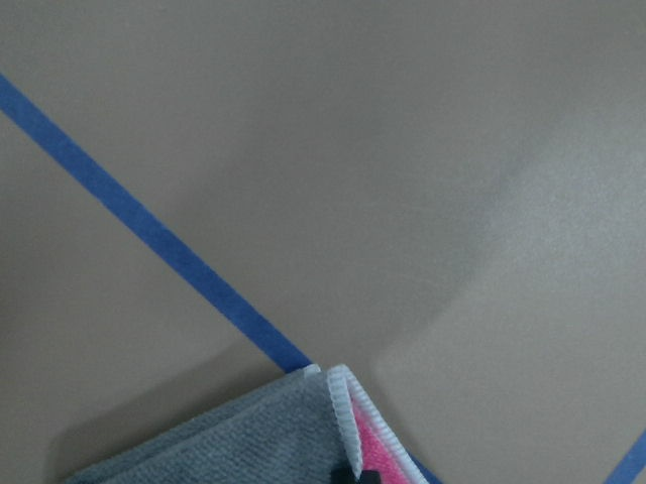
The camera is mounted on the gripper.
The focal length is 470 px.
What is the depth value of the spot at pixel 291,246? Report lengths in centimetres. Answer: 18.8 cm
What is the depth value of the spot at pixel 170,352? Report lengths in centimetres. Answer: 18.5 cm
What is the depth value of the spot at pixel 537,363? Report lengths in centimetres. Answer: 19.5 cm
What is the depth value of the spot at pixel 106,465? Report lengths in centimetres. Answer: 18.1 cm
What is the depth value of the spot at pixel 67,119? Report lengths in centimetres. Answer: 18.3 cm
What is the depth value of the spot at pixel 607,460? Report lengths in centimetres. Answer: 19.7 cm
